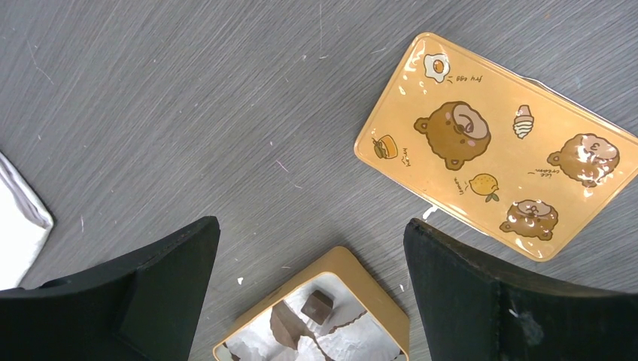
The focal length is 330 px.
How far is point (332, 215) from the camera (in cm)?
32.6
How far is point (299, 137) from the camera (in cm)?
31.4
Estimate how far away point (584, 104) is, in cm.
24.0
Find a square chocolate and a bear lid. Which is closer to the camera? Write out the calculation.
Square chocolate: at (317, 306), depth ≈ 33.6 cm
Bear lid: at (493, 143), depth ≈ 25.5 cm
Compare the depths: 25.5 < 33.6
Closer to the camera: bear lid
